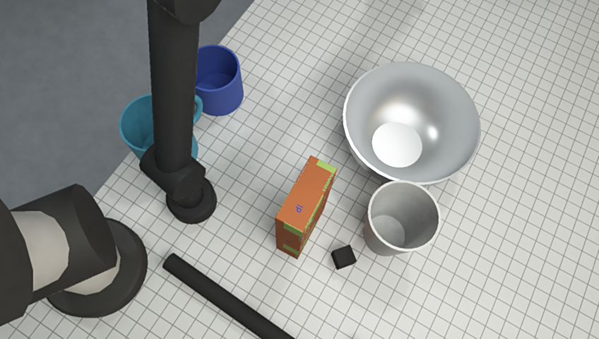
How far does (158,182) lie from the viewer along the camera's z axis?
503mm

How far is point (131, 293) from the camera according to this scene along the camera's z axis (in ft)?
1.887

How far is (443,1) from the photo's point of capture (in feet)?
2.665

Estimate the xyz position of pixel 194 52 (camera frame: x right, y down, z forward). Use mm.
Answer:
(-89, -100, 368)

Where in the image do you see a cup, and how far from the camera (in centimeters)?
(401, 219), 63.7 centimeters

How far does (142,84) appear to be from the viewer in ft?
5.127

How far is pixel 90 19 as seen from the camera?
1.658 metres

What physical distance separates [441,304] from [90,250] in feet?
1.509

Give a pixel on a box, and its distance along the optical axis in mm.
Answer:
(304,206), 476 mm

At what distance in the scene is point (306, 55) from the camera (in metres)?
0.755

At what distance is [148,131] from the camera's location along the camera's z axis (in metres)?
0.672

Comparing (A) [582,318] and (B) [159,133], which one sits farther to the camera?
(A) [582,318]

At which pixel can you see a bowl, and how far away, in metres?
(410, 123), 0.707 metres

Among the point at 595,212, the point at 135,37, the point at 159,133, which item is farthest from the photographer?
the point at 135,37

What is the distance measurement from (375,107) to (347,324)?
1.099 ft

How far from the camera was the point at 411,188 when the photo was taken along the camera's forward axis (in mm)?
565

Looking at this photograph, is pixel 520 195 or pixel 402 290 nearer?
pixel 402 290

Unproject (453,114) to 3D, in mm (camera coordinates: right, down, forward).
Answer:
(238, -85, 670)

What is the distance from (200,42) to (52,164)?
675mm

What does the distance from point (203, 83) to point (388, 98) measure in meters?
0.305

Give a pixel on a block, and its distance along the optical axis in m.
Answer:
(343,257), 0.600 m
